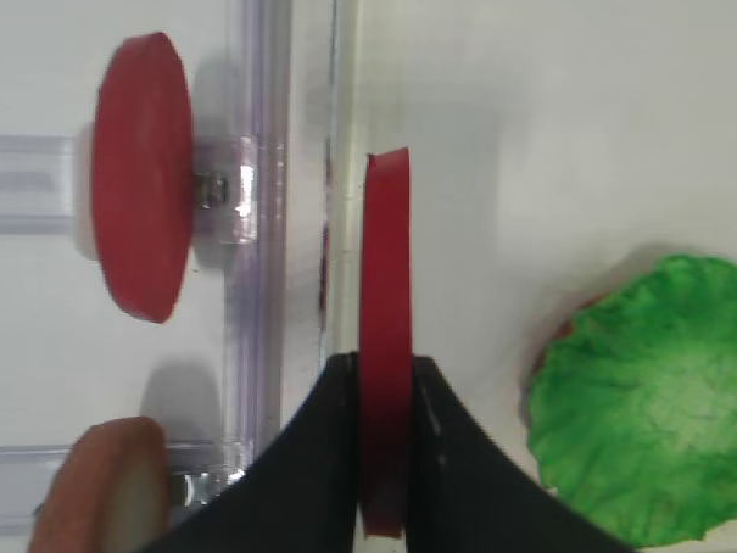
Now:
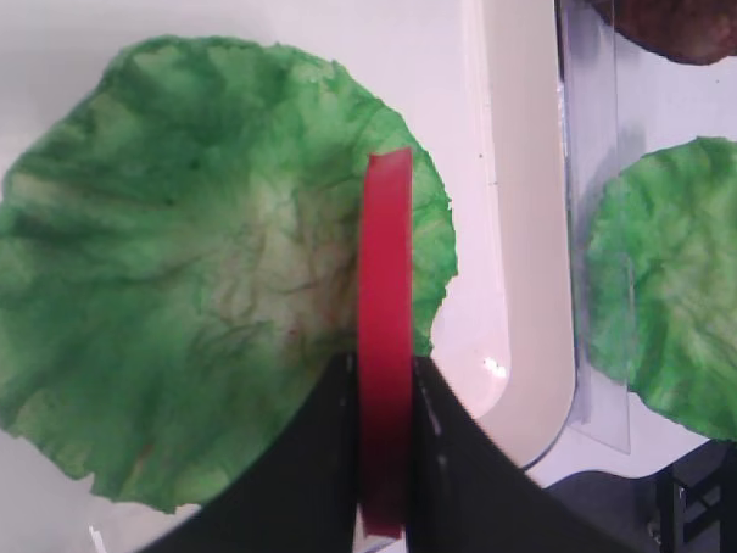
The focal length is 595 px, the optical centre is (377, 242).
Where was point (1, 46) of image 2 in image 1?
[572, 237]
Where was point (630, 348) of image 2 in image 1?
out of view
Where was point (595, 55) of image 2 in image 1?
out of view
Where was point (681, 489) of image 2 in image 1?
out of view
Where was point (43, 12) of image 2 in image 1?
[598, 221]
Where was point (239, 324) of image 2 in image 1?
[667, 432]
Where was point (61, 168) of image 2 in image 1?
[608, 322]
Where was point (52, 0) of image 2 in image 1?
[605, 214]
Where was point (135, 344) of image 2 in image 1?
[608, 427]
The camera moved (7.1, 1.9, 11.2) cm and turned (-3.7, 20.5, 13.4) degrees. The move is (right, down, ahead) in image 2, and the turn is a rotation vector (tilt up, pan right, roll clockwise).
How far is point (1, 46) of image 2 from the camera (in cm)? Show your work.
Same point in image 1: (572, 237)
Lens distortion: small
Without the rotation = (572, 237) rotated by (3.7, -20.5, -13.4) degrees = (344, 181)
Parallax in x = 344 - 1 = 343 px
Pixels from centre = 344 - 377 = -33 px
Depth = (focal length * move right - pixels from centre * move ahead) / parallax = (595 * 7.1 - (-33) * 11.2) / 343 = (4224.5 - (-369.6)) / 343 = 4594.1 / 343 = 13.4 cm
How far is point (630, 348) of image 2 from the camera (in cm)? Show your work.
Same point in image 1: out of view, so can't triangulate
Depth: about 23.0 cm
